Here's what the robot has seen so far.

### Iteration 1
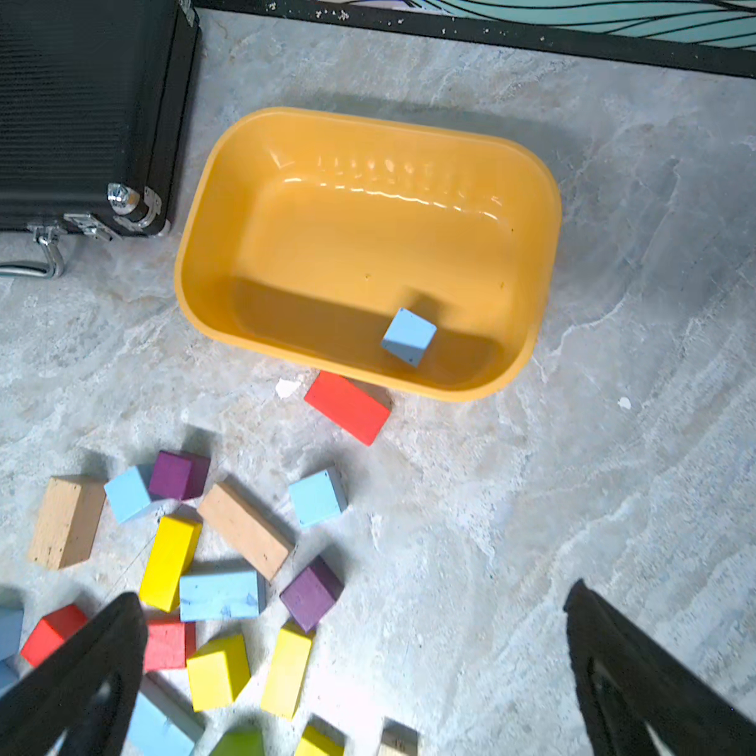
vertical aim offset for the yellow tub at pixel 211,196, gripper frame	Up: 5.6 centimetres
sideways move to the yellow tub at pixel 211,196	Left: 10.5 centimetres

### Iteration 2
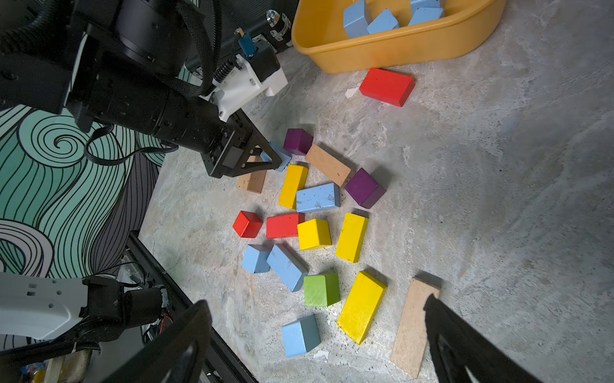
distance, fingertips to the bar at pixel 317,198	19.1 centimetres
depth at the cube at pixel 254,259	30.0 centimetres

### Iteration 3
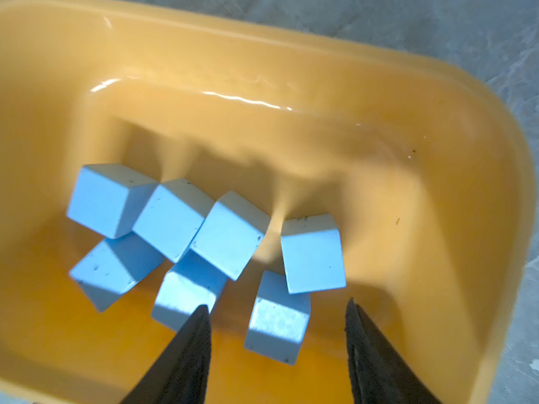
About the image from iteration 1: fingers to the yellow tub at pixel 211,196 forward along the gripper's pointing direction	28.4 centimetres

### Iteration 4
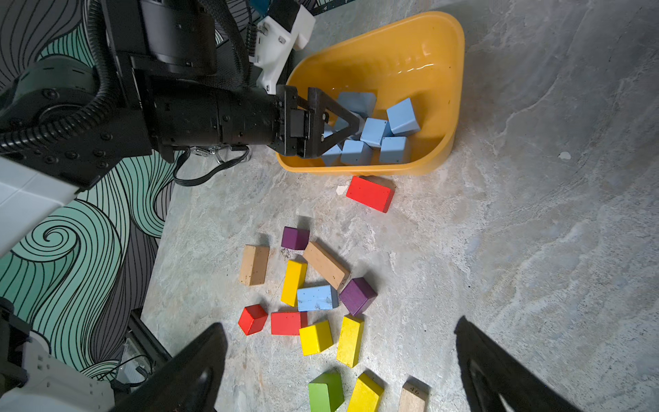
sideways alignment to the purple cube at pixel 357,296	Right: 2.5 centimetres
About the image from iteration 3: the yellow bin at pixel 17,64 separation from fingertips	17.4 centimetres

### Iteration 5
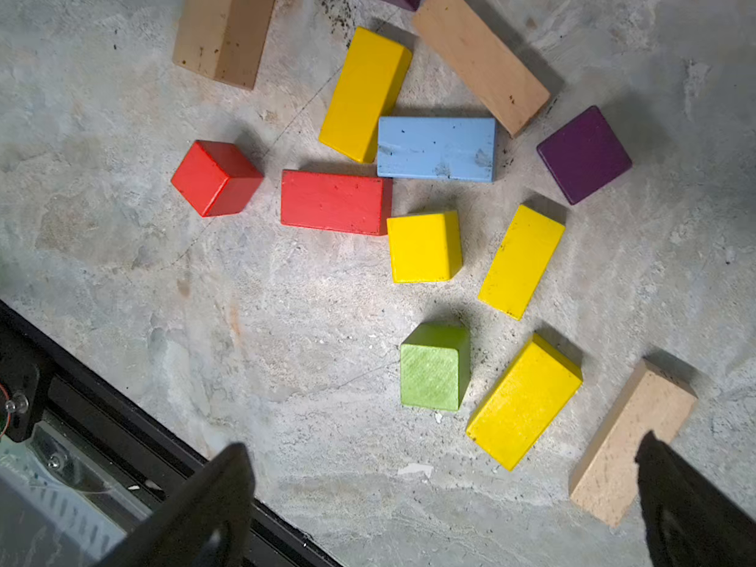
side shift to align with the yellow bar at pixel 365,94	Left: 3.8 centimetres
